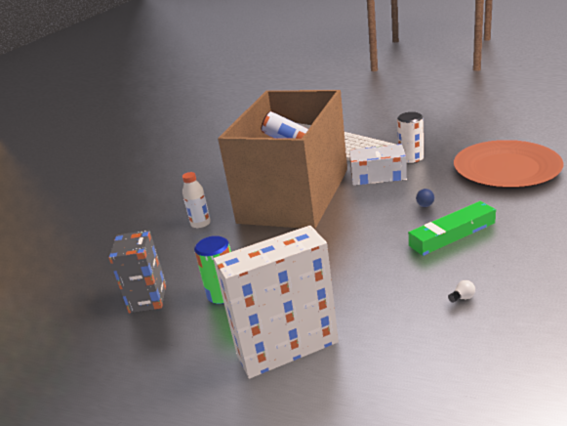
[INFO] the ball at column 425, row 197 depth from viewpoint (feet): 4
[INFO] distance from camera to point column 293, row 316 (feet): 3
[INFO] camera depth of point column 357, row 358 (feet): 3
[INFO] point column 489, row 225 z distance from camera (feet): 4
